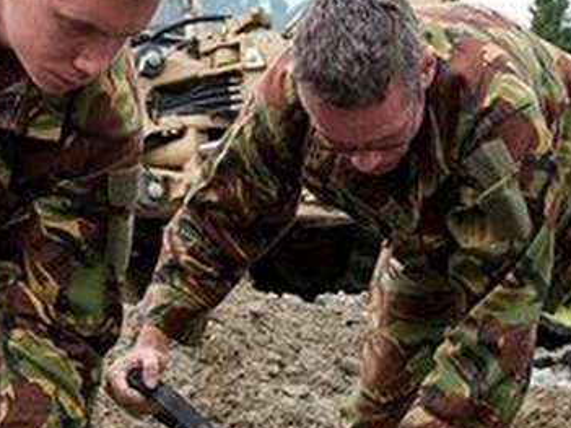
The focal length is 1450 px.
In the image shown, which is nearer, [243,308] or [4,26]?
[4,26]

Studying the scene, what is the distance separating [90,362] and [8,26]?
2.41ft

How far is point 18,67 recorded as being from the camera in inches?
113

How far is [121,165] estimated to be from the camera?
9.64ft

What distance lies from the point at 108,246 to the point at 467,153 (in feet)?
2.54

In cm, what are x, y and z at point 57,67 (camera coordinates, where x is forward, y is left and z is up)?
(255, 40, 26)

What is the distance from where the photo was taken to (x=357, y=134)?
2.94 metres

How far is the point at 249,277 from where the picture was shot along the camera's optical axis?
860 centimetres

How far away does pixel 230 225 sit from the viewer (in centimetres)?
362

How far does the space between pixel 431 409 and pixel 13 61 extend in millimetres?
1128

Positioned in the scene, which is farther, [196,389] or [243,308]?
[243,308]

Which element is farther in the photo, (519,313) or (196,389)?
(196,389)

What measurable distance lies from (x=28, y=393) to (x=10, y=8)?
746 millimetres

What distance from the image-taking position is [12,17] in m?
2.62

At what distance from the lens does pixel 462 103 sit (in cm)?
306

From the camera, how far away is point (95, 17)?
2.44m

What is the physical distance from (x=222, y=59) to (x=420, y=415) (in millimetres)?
4537

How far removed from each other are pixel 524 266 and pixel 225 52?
14.8ft

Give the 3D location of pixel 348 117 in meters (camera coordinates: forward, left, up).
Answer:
(2.92, -0.13, 0.19)

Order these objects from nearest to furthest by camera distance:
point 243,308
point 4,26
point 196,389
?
1. point 4,26
2. point 196,389
3. point 243,308

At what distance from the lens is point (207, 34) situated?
7.59m

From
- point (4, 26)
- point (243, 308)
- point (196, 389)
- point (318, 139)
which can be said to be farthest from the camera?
point (243, 308)

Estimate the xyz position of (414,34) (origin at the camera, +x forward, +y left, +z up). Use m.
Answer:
(2.94, -0.26, 0.36)
